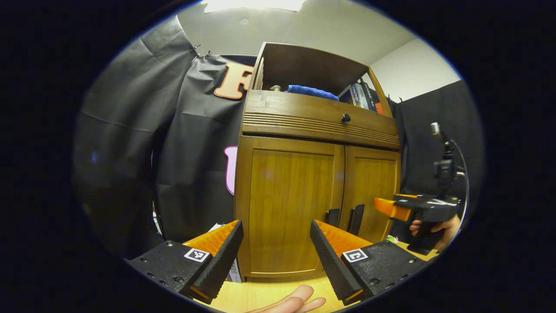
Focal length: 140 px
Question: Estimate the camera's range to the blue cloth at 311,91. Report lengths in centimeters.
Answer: About 37.2 centimeters.

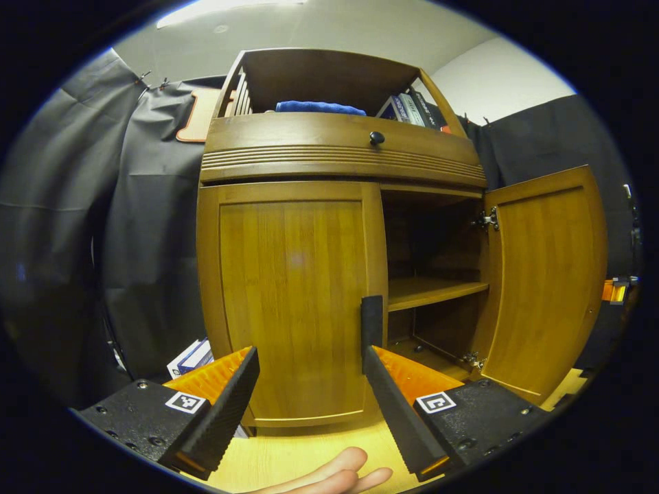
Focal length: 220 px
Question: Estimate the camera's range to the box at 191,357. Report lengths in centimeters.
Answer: About 30.9 centimeters.

